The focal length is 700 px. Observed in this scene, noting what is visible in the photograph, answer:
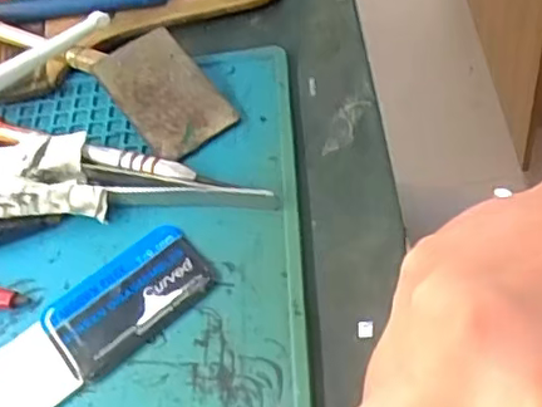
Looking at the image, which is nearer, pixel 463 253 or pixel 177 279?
pixel 463 253

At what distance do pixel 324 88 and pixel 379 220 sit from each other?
7.3 cm

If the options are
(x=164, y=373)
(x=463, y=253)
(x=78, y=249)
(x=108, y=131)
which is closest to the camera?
(x=463, y=253)

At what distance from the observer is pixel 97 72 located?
31.0cm

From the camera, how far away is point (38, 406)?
0.246m

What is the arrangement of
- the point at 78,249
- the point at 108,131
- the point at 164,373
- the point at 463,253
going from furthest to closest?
the point at 108,131, the point at 78,249, the point at 164,373, the point at 463,253

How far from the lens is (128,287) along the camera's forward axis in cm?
26.0

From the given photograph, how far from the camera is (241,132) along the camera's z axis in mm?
293

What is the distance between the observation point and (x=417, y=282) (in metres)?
0.188

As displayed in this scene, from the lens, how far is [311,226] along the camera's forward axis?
0.871 ft

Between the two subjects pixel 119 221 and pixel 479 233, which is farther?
pixel 119 221

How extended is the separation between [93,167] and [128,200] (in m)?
0.021

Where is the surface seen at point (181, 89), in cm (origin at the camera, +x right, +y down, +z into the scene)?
(-3.7, -4.8, 30.2)

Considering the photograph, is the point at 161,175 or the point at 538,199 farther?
the point at 161,175

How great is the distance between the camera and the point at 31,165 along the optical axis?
29.2 cm

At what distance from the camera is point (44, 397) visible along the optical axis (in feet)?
0.810

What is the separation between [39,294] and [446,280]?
0.156 meters

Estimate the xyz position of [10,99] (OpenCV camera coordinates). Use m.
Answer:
(-0.112, -0.046, 0.324)

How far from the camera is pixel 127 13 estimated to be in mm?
341

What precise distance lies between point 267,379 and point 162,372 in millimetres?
35

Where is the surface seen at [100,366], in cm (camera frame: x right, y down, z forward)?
(-5.5, 5.3, 24.8)

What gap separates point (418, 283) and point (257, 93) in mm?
141
